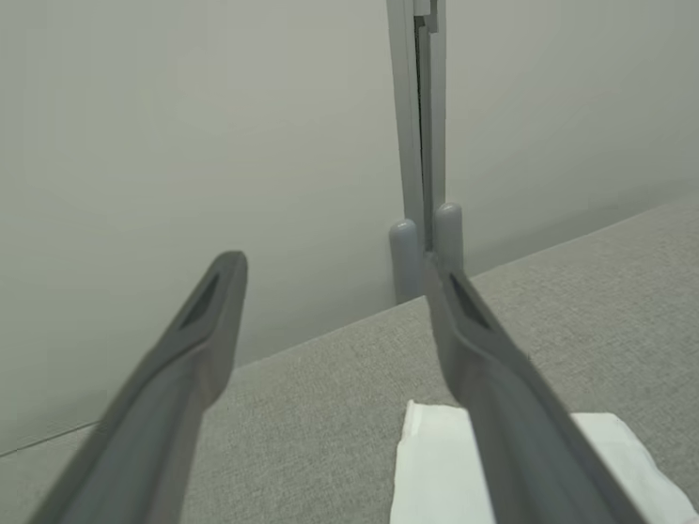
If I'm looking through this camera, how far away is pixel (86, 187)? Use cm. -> about 45.5 cm
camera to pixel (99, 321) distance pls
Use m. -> about 0.556 m
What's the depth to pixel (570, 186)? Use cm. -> about 66.2 cm
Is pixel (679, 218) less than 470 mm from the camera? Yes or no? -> yes
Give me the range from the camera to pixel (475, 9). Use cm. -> about 46.8 cm
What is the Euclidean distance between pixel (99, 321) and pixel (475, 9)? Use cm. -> about 56.2 cm
